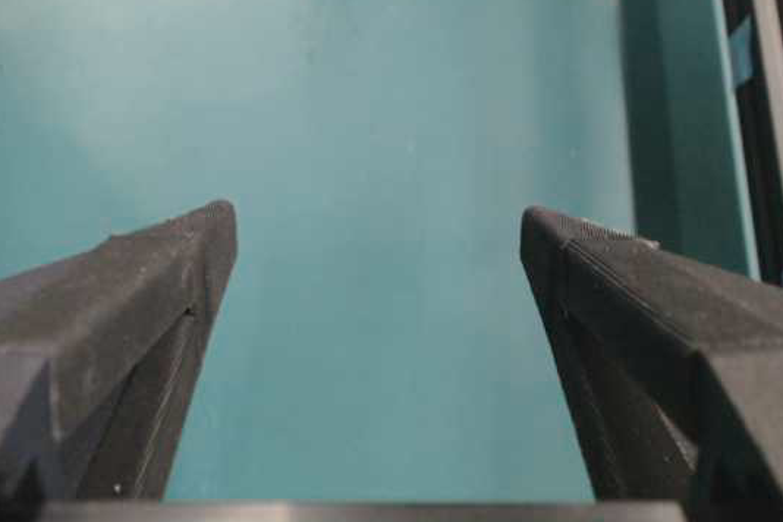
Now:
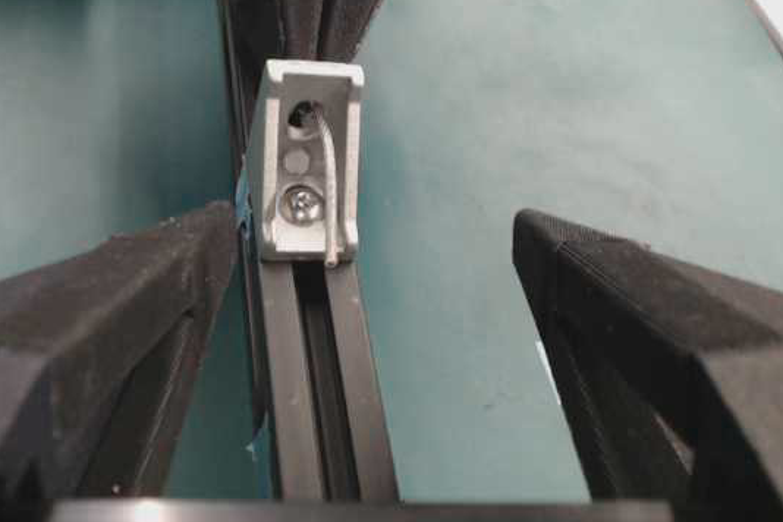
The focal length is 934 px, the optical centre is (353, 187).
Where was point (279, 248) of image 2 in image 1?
out of view
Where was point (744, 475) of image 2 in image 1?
on the gripper
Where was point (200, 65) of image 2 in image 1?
out of view
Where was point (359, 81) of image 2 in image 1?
out of view
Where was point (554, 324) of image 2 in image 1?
on the gripper
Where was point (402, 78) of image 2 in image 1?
out of view
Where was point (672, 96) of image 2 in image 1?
out of view
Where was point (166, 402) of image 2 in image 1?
on the gripper
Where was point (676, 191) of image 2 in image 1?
out of view
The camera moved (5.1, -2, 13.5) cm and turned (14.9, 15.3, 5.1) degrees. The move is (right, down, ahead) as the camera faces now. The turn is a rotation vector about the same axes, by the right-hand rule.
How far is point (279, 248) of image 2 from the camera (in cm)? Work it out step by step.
In image 1: out of view, so can't triangulate
Depth ~ 17.6 cm
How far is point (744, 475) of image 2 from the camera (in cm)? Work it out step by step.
In image 1: it moves with the camera, so can't triangulate
Depth ~ 8.6 cm
